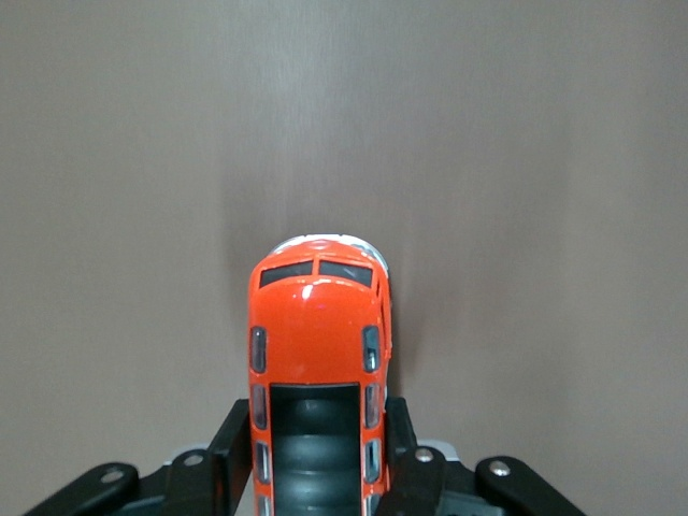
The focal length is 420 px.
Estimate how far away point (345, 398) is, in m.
0.124
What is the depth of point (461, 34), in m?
0.164
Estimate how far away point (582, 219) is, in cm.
16.9
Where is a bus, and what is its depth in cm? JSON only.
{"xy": [318, 290], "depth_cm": 12.3}
